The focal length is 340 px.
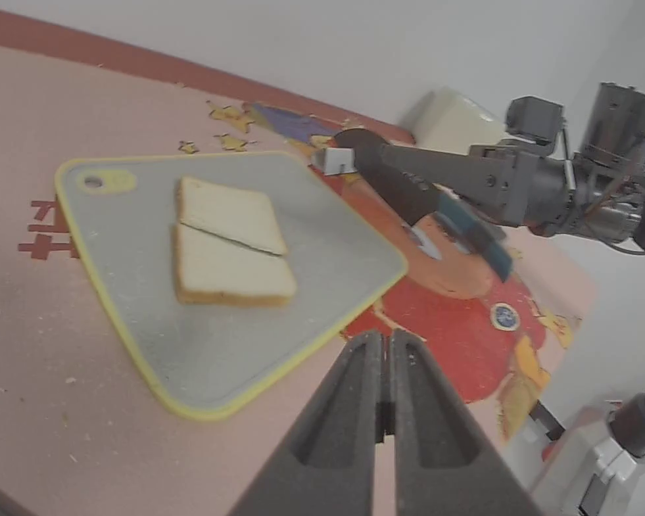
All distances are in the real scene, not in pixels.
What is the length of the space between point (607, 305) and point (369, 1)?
1.303 meters

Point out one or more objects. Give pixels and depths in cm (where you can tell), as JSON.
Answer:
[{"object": "board", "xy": [230, 340], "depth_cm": 20.0}, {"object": "teal handle", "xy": [480, 243]}]

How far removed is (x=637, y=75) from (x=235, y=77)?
136.2cm

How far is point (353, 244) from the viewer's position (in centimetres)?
31.9

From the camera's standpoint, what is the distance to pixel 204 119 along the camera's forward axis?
1.169ft

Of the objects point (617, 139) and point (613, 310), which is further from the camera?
point (613, 310)

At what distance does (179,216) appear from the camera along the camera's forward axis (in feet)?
0.792

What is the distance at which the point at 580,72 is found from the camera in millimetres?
935

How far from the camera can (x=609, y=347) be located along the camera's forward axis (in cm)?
106.2

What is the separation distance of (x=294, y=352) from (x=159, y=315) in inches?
3.13

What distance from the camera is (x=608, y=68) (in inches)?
34.99

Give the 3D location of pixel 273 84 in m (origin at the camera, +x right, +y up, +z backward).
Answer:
(-0.094, 0.299, -0.556)

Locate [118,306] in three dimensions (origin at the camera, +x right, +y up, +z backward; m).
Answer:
(-0.109, -0.030, -0.178)

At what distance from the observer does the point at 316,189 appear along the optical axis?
0.361 m

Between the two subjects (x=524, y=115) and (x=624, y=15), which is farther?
(x=624, y=15)

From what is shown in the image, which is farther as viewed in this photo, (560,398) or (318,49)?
(560,398)

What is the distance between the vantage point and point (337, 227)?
32.8cm

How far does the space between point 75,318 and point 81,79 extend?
272mm
